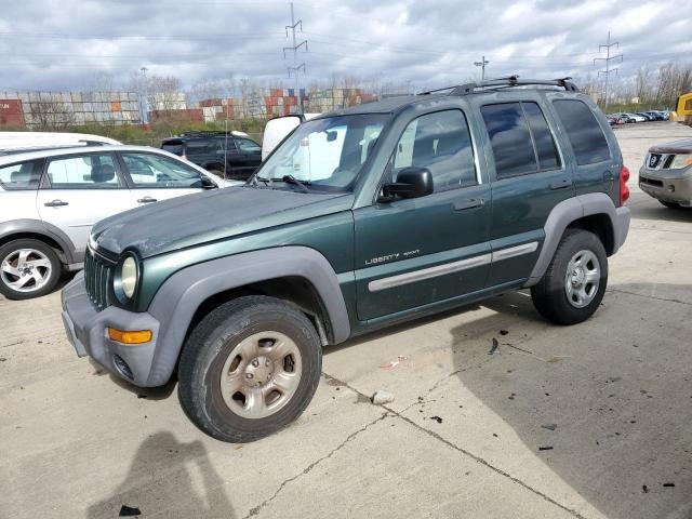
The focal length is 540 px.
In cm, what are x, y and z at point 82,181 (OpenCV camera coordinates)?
(-308, -92, 634)

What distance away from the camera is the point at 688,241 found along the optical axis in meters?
7.39

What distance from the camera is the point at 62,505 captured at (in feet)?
8.82

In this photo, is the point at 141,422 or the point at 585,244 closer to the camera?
the point at 141,422

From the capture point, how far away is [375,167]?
3482 millimetres

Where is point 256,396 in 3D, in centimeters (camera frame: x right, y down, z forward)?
(-52, 79, 314)

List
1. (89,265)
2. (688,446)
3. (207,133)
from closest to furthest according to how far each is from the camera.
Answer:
(688,446), (89,265), (207,133)

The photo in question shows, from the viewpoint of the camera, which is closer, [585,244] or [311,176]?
[311,176]

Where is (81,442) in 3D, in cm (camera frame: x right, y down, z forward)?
(-157, 109, 323)

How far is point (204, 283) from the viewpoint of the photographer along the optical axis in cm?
285

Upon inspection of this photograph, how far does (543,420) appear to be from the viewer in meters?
3.22

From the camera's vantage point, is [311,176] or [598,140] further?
[598,140]

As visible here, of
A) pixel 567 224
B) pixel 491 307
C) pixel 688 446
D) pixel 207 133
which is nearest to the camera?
pixel 688 446

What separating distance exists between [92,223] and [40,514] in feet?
13.7

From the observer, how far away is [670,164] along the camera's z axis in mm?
8727

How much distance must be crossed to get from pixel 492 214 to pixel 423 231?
0.63 m

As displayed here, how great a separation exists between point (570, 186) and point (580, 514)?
2626 millimetres

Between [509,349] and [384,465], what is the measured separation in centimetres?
177

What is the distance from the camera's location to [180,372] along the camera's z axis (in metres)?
2.96

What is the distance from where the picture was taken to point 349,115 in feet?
13.6

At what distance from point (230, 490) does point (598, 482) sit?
182cm

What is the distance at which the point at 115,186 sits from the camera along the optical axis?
6.43 metres

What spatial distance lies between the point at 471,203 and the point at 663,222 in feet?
21.7
